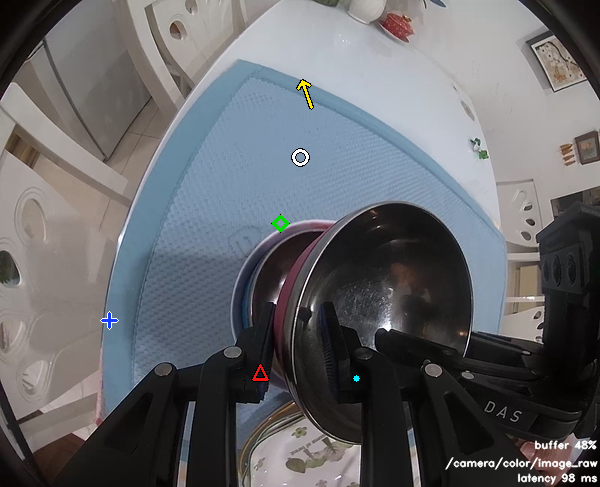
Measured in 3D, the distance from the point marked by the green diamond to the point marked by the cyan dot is 171 millimetres.
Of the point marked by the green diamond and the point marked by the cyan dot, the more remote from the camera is the point marked by the green diamond.
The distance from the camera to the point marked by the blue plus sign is 149 millimetres.
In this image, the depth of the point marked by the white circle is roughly 235 millimetres.
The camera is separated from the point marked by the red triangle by 71 millimetres.
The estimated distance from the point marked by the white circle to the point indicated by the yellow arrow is 128 millimetres.
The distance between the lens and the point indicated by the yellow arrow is 249 millimetres.
